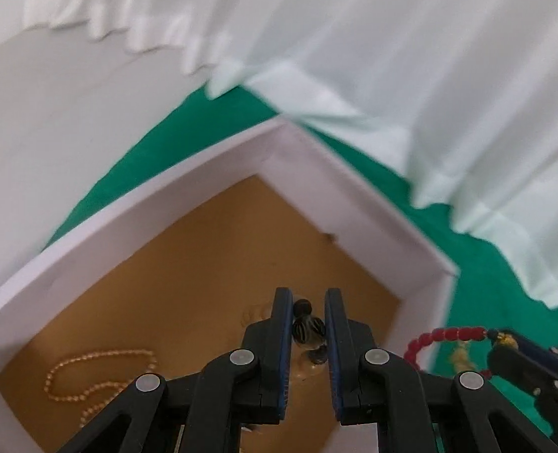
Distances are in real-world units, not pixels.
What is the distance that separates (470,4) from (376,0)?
6.03 inches

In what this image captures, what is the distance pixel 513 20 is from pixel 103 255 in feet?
2.032

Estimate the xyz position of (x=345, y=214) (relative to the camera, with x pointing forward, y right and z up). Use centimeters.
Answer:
(37.9, 8.2, 1.5)

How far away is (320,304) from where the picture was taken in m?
0.349

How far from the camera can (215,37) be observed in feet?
1.540

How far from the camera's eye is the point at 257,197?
40.5 centimetres

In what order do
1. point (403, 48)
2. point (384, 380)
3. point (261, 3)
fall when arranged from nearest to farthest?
point (384, 380) → point (261, 3) → point (403, 48)

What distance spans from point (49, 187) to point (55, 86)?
0.228 meters

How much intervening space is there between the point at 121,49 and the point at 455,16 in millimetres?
625

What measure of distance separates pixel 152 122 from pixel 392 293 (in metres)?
0.434

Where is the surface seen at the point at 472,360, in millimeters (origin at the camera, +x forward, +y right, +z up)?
(390, 306, -221)

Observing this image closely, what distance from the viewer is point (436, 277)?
34.3 centimetres

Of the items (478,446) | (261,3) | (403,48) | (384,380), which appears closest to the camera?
(478,446)

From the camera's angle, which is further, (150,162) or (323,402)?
(150,162)

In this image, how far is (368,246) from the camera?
0.383 metres

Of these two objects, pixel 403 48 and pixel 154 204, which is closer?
pixel 154 204

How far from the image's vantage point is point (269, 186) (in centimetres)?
42.3

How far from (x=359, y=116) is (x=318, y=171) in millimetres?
213

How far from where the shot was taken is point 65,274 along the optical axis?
0.206 metres

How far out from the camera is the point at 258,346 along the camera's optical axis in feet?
0.286

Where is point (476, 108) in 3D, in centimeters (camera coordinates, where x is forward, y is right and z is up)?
(40.3, 32.1, 19.5)

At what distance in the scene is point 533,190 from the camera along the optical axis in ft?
1.508

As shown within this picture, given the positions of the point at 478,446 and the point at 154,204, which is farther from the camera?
the point at 154,204
